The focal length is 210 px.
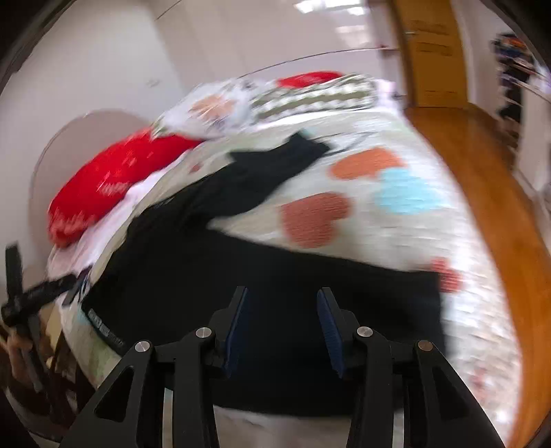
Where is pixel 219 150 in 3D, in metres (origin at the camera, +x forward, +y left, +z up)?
(0.568, 0.179, 0.257)

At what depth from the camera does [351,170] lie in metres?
0.28

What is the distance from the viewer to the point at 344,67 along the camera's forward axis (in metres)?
1.41

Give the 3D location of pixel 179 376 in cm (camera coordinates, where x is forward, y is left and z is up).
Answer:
(5.2, 3.2, -4.4)

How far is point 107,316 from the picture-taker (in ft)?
0.77

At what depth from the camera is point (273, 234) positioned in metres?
0.25

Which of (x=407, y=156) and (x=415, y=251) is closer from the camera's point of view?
(x=415, y=251)

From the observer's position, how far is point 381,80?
852mm

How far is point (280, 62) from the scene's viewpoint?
1.52 m

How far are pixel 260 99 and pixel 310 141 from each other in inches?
14.02

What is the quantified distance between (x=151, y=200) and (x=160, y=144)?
336mm

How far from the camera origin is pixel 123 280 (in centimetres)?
27.2

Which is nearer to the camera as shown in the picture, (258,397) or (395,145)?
(258,397)

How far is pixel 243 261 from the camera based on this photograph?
9.02 inches

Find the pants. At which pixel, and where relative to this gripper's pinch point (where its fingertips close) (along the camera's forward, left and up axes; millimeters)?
(276, 276), offset (74, 5, -1)

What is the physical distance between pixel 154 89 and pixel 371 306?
8.398 ft

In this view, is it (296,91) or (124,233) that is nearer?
(124,233)

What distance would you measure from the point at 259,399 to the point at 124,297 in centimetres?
25.3
